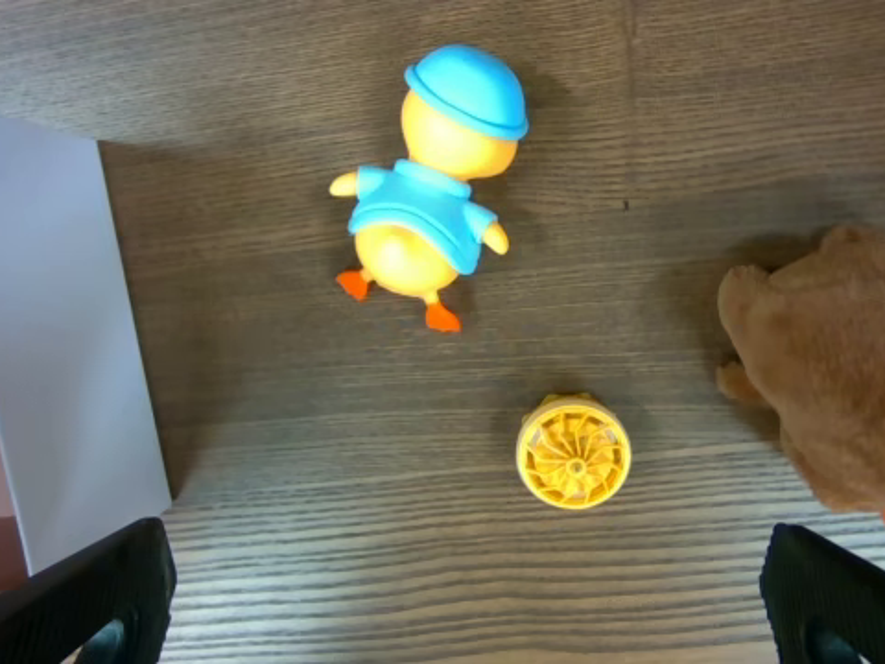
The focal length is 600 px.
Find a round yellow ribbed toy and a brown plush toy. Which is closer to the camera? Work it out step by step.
Round yellow ribbed toy: pixel (574, 452), depth ≈ 26.7 cm
Brown plush toy: pixel (874, 369), depth ≈ 19.8 cm
Depths: 19.8 < 26.7
Closer to the camera: brown plush toy
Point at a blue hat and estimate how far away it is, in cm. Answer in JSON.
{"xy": [469, 89], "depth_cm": 23.0}
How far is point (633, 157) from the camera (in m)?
0.273
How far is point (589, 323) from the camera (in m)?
0.285
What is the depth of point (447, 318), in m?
0.278
